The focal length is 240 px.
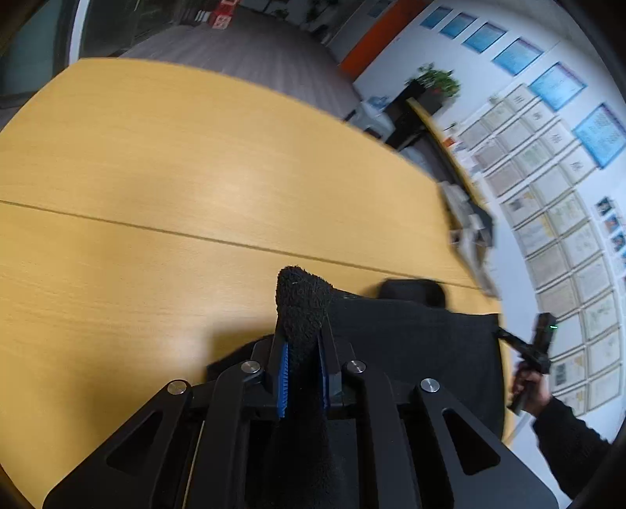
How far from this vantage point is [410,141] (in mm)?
2223

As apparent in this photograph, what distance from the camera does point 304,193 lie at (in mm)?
346

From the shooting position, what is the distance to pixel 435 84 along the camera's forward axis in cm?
171.3

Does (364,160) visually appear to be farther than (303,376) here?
Yes

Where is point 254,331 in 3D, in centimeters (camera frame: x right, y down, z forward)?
(-4.7, 7.2, 22.4)

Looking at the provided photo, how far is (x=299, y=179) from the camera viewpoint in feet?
1.163

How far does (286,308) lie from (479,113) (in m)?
2.620

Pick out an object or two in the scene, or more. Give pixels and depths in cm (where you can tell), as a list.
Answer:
- certificate wall [556, 188]
- black fleece garment [411, 341]
- yellow wooden table [164, 188]: 23.5 cm

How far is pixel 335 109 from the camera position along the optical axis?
2.505m

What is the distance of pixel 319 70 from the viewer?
3.079 metres

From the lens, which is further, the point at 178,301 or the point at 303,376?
the point at 178,301

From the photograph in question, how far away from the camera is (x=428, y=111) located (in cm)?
201.2

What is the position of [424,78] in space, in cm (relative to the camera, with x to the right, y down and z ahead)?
(131.3, -191.4, 180.3)

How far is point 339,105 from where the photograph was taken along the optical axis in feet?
8.612

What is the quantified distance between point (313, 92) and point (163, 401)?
3165mm

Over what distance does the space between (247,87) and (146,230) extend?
15.48 inches

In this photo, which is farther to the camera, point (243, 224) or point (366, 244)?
point (366, 244)

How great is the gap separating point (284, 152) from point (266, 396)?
14.52 inches
